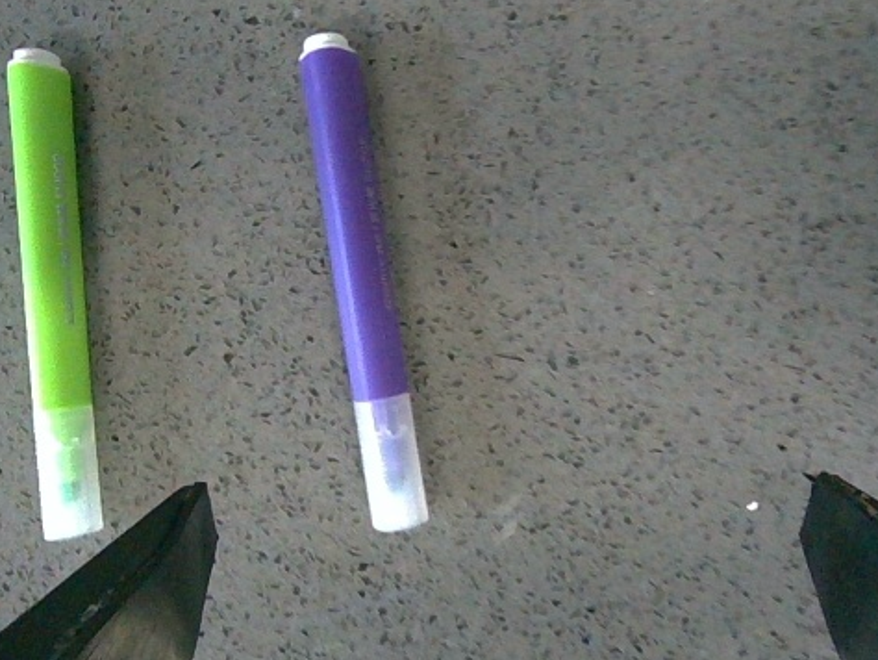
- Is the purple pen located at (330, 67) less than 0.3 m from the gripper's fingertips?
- Yes
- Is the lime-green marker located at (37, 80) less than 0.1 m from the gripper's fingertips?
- No
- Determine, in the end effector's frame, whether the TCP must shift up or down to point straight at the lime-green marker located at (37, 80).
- Up
